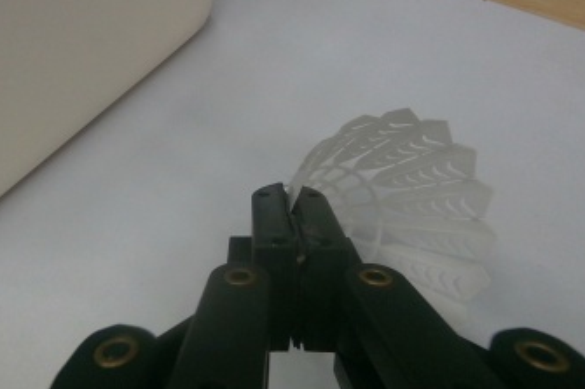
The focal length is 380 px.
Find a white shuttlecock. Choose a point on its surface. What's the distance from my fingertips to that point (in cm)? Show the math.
Where the fingertips would meet: at (277, 219), depth ≈ 11.2 cm
White shuttlecock: at (390, 170), depth ≈ 14.1 cm
Ahead = object depth − fingertip depth = 14.1 − 11.2 = 2.9 cm
Right of the fingertips ≈ 4.4 cm
Down from the fingertips ≈ -1.7 cm
Straight-line distance = √(ahead² + right² + down²) = √(2.9² + 4.4² + (-1.7)²) = 5.5 cm
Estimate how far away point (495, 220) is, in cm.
17.8
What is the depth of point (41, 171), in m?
0.212
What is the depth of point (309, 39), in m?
0.246
